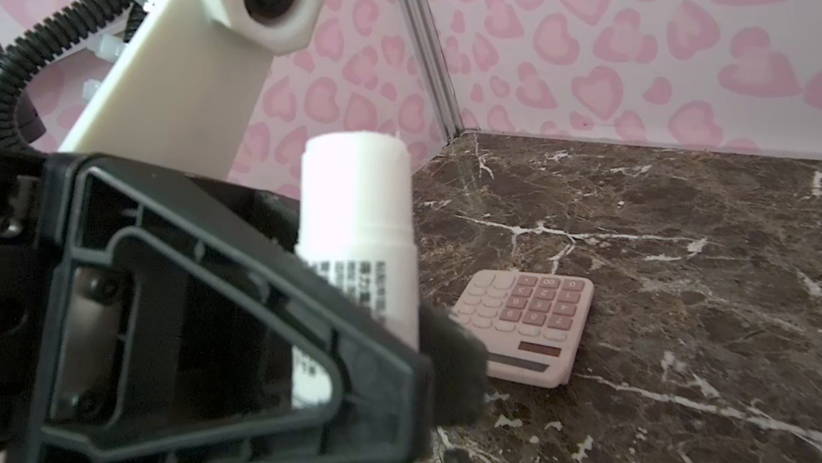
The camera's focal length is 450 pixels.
Moving right, would the pink calculator seen at (x=525, y=325) be retreating from the gripper? True or false?

True.

What horizontal direction, left or right, takes the white glue stick seen at (x=355, y=228) to the pink calculator seen at (x=525, y=325) in this picture?

right

In the camera image, is the pink calculator seen at (x=525, y=325) up or down from the white glue stick seen at (x=355, y=228)?

down

